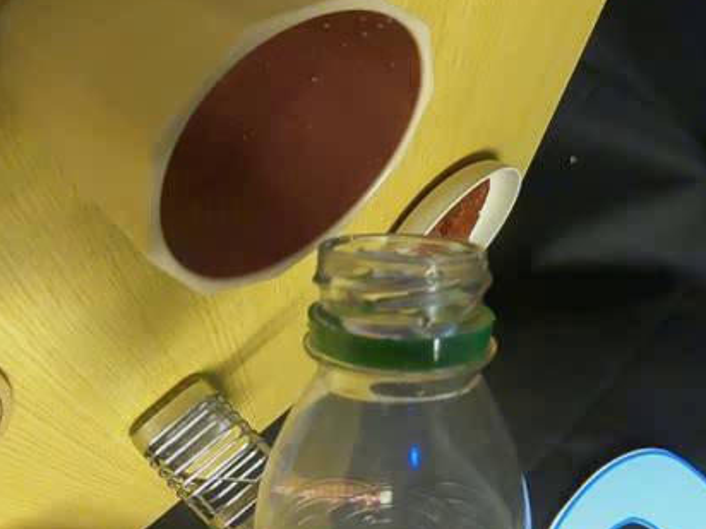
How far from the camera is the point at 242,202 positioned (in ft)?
0.52

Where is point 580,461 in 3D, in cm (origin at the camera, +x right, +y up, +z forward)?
(28.0, -27.3, 61.2)

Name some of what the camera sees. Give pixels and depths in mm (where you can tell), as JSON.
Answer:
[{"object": "small white dish", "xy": [468, 204], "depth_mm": 513}, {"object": "ribbed clear glass", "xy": [204, 451]}, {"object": "cream cup", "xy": [218, 106]}, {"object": "clear plastic bottle", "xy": [393, 509]}]

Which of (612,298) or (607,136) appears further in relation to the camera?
(607,136)

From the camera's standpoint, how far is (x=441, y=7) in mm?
293

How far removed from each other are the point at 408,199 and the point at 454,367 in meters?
0.38

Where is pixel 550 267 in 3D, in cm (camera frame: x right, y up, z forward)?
(28.6, 0.0, 78.2)

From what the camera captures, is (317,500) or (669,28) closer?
(317,500)

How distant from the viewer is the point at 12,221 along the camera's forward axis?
190 millimetres

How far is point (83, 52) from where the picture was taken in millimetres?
102

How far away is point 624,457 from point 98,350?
0.63 metres

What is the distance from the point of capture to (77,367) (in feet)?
0.91

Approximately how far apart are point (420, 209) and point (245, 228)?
323 mm

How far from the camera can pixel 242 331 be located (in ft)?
1.31

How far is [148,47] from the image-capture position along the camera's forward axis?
0.304ft

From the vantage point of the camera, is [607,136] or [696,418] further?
[607,136]

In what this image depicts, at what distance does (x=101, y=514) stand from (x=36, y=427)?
19.2 centimetres

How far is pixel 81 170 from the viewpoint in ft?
0.36
